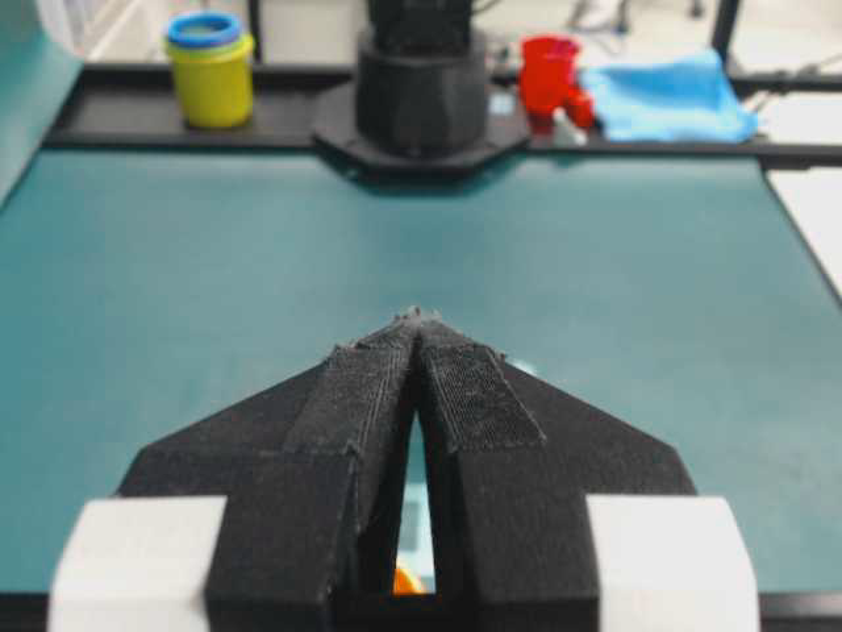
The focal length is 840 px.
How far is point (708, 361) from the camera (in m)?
0.579
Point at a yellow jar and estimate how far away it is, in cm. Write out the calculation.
Pixel: (212, 69)
Endpoints: (173, 69), (251, 69)
Span in the image = 251 - 173 = 78 px
True span ≈ 8.8 cm
Distance from the camera = focal length × true span / span in the image = 840 × 8.8 / 78 = 94.8 cm
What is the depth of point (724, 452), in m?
0.497
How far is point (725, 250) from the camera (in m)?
0.730
